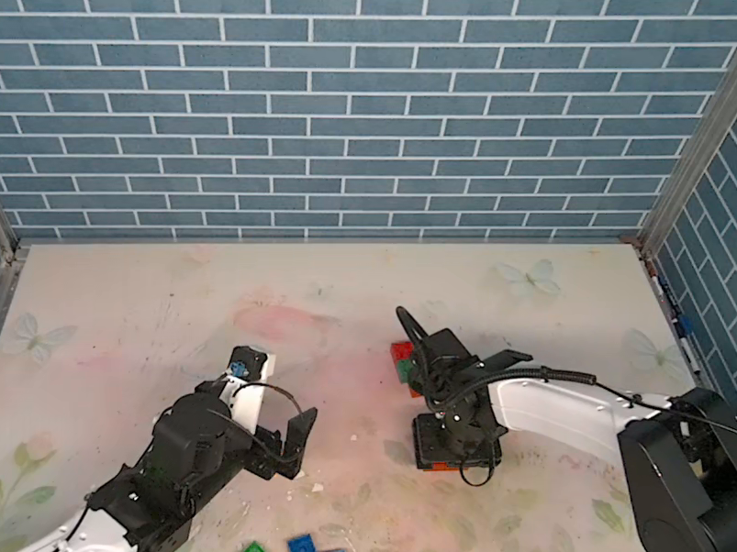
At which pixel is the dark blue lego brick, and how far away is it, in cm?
(303, 550), 86.8 cm
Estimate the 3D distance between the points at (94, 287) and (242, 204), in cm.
30.0
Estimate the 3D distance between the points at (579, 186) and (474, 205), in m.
0.182
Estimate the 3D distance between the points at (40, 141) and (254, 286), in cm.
42.2
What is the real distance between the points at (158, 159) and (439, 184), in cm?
48.2
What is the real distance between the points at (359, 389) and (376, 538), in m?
0.237
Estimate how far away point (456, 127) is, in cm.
107.9
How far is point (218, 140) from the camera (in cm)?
110.1
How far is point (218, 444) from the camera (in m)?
0.632
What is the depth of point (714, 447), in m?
0.519
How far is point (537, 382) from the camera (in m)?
0.652
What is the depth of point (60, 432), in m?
0.984
